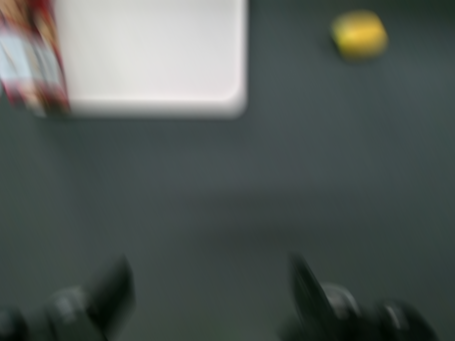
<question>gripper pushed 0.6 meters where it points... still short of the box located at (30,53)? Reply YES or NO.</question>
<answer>NO</answer>
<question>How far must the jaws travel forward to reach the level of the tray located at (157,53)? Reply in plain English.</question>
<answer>The tray located at (157,53) is 0.34 meters ahead.</answer>
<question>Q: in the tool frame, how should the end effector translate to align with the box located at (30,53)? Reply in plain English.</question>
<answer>The offset is 0.27 meters to the left and 0.18 meters up.</answer>
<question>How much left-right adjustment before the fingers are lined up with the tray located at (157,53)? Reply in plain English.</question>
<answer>Roughly 0.11 meters to the left.</answer>
